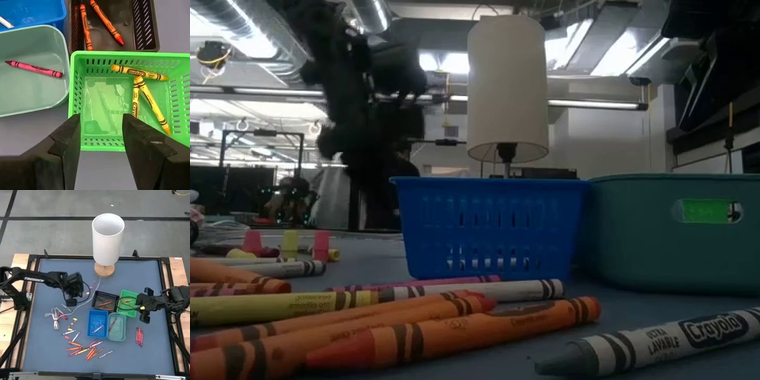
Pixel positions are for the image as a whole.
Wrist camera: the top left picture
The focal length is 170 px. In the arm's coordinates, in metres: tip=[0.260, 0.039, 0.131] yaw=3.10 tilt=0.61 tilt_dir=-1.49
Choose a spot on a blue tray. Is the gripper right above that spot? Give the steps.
Blue tray: at (39, 10)
Going straight down, the gripper lands at: (101, 131)
Offset right in the picture ≈ -0.100 m
Offset up in the picture ≈ 0.197 m
Picture right, in the arm's axes = (cos(yaw), sin(yaw)) = (cos(3.10), sin(3.10)) = (-0.999, 0.042)
Picture up, in the arm's axes = (-sin(yaw), cos(yaw)) = (-0.042, -0.999)
Move = offset right × picture right + offset up × picture up = -0.100 × (-0.999, 0.042) + 0.197 × (-0.042, -0.999) = (0.092, -0.201) m
Goal = tip + move = (0.260, 0.039) + (0.092, -0.201) = (0.352, -0.162) m
Length of the move = √(0.092² + (-0.201)²) = 0.221 m
Lined up (within 0.02 m)? 0.221 ≥ 0.02, so no
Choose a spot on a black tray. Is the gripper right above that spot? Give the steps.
Black tray: at (149, 31)
Going straight down, the gripper lands at: (101, 131)
Offset right in the picture ≈ 0.066 m
Offset up in the picture ≈ 0.128 m
Picture right, in the arm's axes = (cos(yaw), sin(yaw)) = (cos(3.10), sin(3.10)) = (-0.999, 0.042)
Picture up, in the arm's axes = (-sin(yaw), cos(yaw)) = (-0.042, -0.999)
Move = offset right × picture right + offset up × picture up = 0.066 × (-0.999, 0.042) + 0.128 × (-0.042, -0.999) = (-0.071, -0.125) m
Goal = tip + move = (0.260, 0.039) + (-0.071, -0.125) = (0.189, -0.086) m
Length of the move = √((-0.071)² + (-0.125)²) = 0.144 m
Lined up (within 0.02 m)? 0.144 ≥ 0.02, so no
